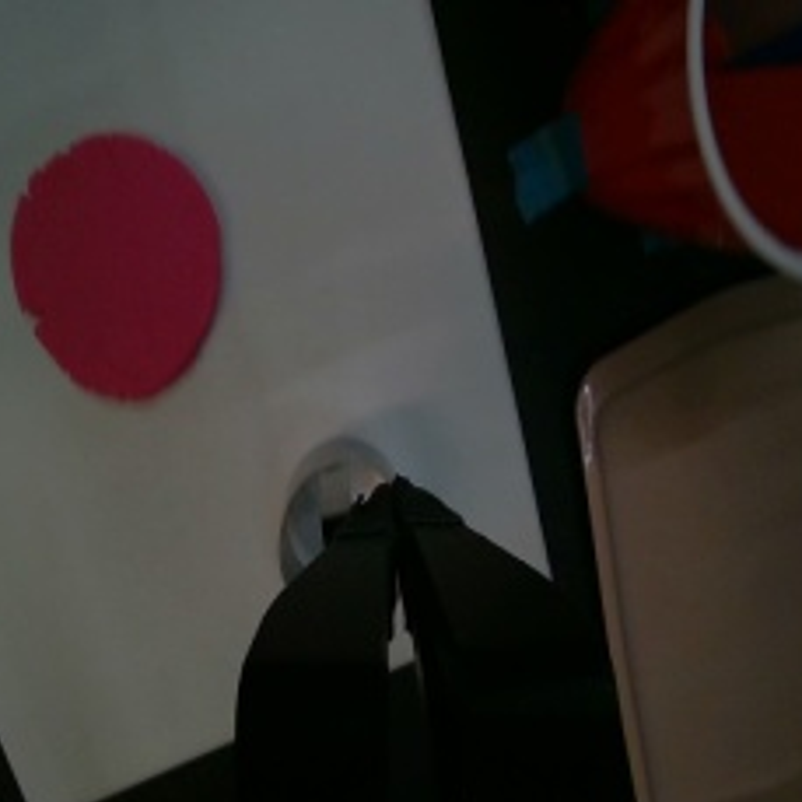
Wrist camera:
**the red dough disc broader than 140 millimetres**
No.

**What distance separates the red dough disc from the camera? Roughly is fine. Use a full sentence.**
The range from the camera to the red dough disc is 225 millimetres.

